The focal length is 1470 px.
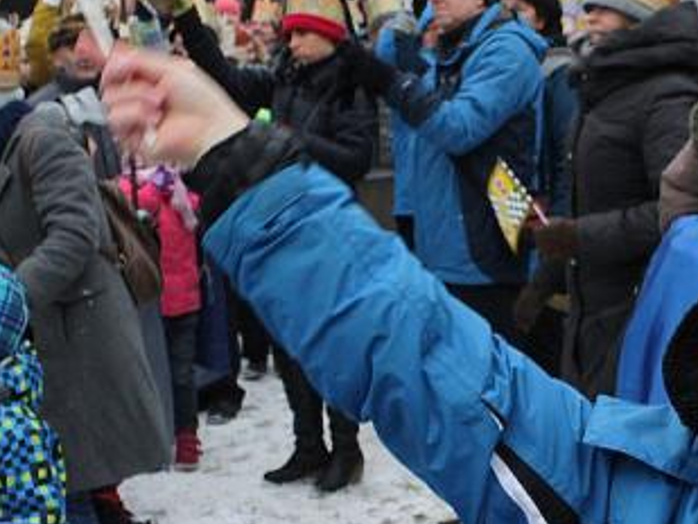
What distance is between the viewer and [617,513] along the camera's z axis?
1671mm

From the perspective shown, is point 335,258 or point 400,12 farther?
point 400,12

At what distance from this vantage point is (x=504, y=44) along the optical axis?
5660 millimetres

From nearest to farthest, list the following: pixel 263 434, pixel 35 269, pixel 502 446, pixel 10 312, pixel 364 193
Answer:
pixel 502 446, pixel 10 312, pixel 35 269, pixel 263 434, pixel 364 193

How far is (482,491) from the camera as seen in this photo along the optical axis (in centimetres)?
168

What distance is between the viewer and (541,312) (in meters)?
5.62

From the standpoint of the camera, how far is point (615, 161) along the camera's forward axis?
4708 millimetres

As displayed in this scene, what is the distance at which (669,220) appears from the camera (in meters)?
3.50

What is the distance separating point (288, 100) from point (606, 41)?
2.43 meters

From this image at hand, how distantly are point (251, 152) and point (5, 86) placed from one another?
409 cm

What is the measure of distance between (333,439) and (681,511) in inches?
198

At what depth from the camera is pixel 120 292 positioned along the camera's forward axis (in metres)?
5.56

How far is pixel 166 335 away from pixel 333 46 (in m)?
1.71

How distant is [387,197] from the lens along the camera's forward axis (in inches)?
501

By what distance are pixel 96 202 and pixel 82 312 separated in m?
0.40

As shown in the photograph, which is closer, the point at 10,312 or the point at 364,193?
the point at 10,312

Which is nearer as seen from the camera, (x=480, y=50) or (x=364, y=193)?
(x=480, y=50)

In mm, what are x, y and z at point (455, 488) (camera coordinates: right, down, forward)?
(121, 259, 1674)

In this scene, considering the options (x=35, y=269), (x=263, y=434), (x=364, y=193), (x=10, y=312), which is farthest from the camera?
(x=364, y=193)

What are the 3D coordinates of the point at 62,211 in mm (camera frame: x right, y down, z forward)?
(-988, -176, 5262)

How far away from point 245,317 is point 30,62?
6.41ft

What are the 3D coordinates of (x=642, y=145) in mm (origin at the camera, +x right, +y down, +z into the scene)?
(943, -375, 4663)

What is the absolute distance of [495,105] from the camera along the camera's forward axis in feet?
18.4
